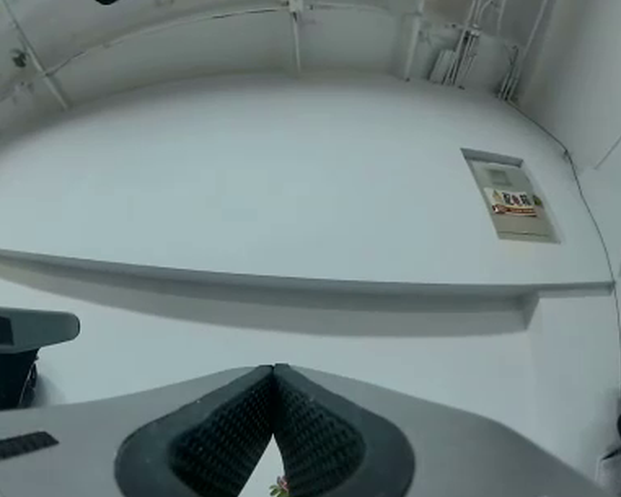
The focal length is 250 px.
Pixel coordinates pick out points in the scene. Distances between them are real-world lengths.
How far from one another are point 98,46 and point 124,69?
11.78 inches

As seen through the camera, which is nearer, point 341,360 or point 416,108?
point 341,360

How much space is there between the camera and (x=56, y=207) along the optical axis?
3.078 ft

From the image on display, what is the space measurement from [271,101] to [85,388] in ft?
5.890

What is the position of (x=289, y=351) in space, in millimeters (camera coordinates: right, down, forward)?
(-71, 376, 860)

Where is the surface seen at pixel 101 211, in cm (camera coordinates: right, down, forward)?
(-100.1, -18.4, 93.0)

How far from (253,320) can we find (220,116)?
1.173 metres

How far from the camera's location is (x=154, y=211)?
93.5 centimetres

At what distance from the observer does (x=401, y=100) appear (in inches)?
56.56

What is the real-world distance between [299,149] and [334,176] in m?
0.247

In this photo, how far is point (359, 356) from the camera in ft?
2.846

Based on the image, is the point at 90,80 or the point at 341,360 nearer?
the point at 341,360

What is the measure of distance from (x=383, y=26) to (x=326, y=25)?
40.2cm

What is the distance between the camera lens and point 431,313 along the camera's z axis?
3.137 ft

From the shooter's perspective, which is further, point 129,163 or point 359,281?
point 129,163

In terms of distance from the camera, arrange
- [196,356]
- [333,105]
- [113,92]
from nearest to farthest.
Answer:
[196,356]
[333,105]
[113,92]

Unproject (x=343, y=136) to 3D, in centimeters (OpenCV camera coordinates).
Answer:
(17.7, -57.4, 120.6)

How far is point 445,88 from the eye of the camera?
1.591m

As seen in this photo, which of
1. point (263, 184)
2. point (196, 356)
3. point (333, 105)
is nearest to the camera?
point (196, 356)

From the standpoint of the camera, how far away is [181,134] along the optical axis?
120.5 centimetres

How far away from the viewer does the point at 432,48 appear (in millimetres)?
1438

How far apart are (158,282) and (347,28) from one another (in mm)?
1995

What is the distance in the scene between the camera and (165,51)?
4.550ft
